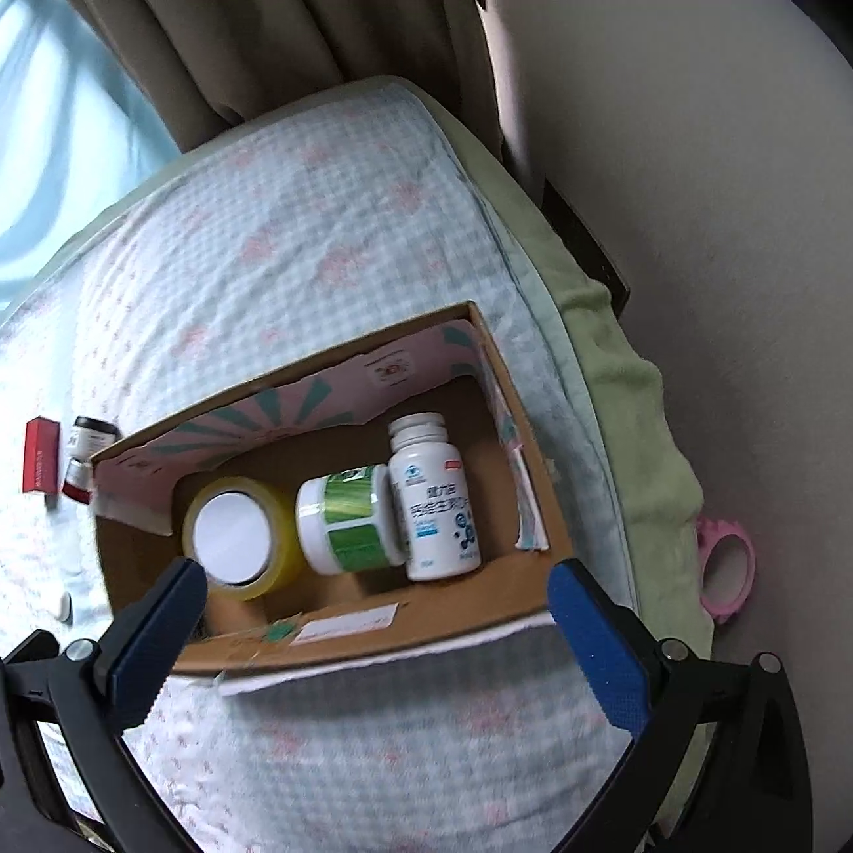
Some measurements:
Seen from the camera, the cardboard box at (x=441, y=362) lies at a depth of 26.5 centimeters.
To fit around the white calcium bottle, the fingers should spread 4.5 centimeters.
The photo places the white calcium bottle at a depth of 24.8 centimeters.
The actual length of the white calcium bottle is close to 10.7 centimeters.
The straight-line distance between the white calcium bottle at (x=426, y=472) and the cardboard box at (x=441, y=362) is 7.5 centimeters.
